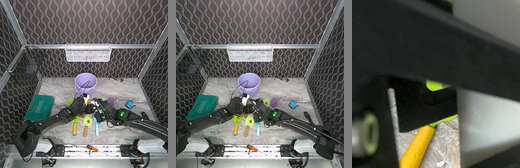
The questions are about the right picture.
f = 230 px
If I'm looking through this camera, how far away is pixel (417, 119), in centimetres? 12.3 centimetres.
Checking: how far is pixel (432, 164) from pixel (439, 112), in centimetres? 18.9 centimetres.
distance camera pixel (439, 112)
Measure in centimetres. 12.3 centimetres.
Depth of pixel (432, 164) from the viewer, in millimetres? 294 millimetres.
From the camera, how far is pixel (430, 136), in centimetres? 29.4 centimetres.
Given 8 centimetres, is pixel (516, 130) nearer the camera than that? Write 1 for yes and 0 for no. 1
